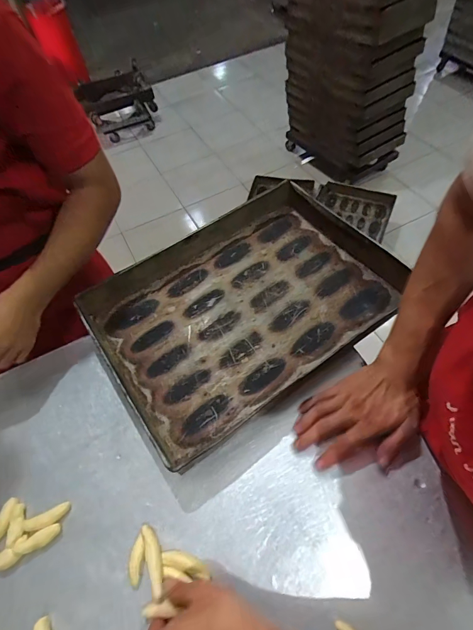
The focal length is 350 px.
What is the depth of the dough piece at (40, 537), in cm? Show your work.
Opposite edges: (13, 551), (61, 529)
Actual size: about 7.1 cm
Apparent size = sqrt((61 - 13)^2 + (551 - 529)^2) = 53 px
Distance = focal length * actual size / apparent size = 350 * 7.1 / 53 = 46.9 cm
